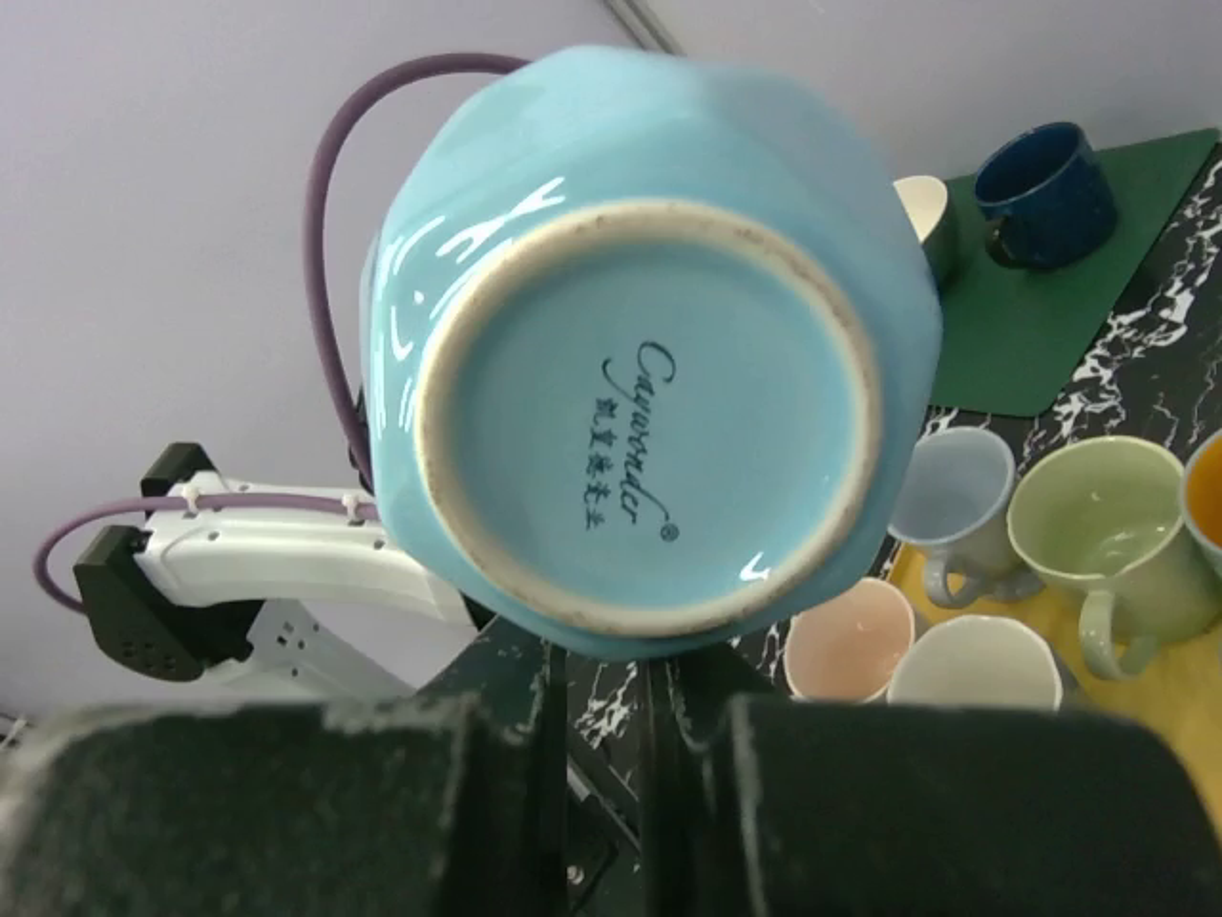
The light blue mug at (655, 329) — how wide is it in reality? 65 mm
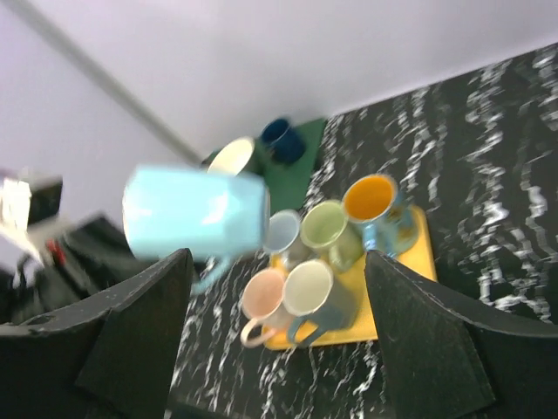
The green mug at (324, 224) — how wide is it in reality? 73 mm
